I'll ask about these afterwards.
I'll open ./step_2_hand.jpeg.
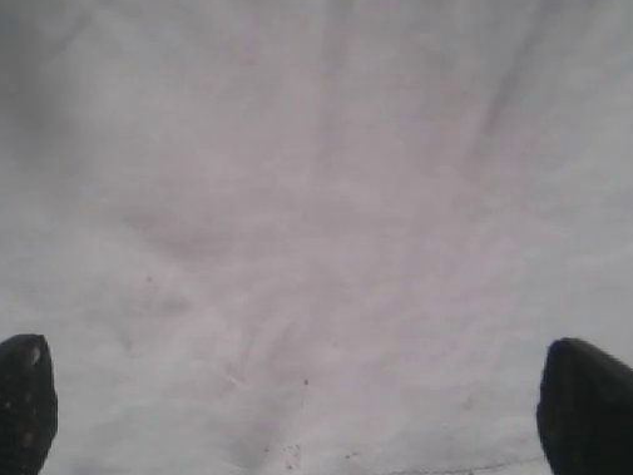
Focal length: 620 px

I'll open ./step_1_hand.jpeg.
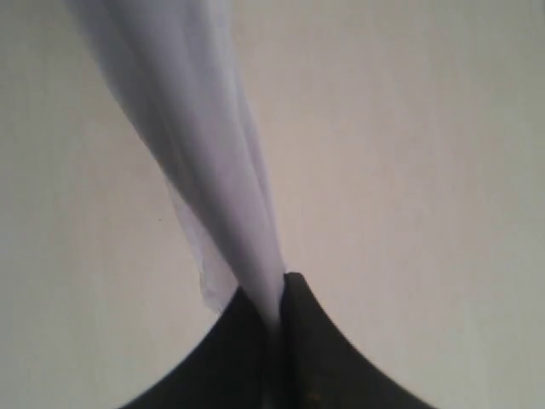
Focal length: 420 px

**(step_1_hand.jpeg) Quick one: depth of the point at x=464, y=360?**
44.8 centimetres.

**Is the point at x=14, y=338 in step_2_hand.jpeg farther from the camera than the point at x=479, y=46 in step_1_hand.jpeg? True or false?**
False.

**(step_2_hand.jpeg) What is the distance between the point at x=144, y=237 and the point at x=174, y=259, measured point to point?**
0.9 centimetres.

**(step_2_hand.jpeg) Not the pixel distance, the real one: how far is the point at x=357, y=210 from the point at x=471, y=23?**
4.9 centimetres.

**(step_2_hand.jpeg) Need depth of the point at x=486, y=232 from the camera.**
15.2 centimetres.

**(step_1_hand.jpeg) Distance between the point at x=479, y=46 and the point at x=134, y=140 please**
35.0 centimetres.

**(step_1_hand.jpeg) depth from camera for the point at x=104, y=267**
33.7 centimetres.

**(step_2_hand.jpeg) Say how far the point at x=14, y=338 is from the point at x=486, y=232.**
10.6 centimetres.

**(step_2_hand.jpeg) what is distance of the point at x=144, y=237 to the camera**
15.0 centimetres.

